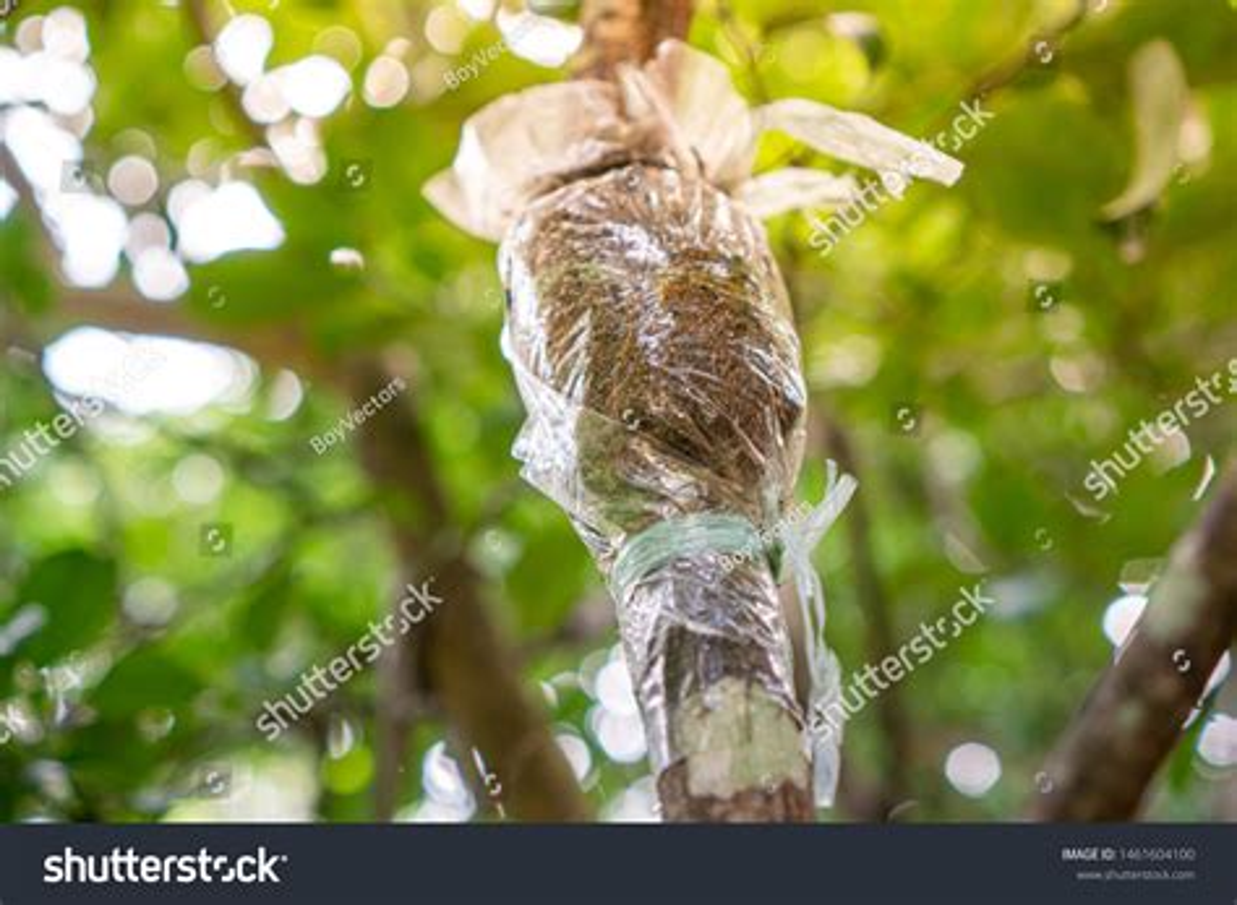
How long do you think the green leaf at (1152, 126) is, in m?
The real-world length of the green leaf at (1152, 126) comes to approximately 0.076 metres.
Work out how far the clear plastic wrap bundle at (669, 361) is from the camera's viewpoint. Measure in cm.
The estimated depth of the clear plastic wrap bundle at (669, 361) from the camera is 87.0 centimetres.
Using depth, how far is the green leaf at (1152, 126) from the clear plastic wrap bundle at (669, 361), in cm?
The segment joining the green leaf at (1152, 126) and the clear plastic wrap bundle at (669, 361) has a length of 34.6 centimetres.
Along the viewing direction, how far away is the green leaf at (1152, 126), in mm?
The range from the camera to the green leaf at (1152, 126) is 1116 millimetres.
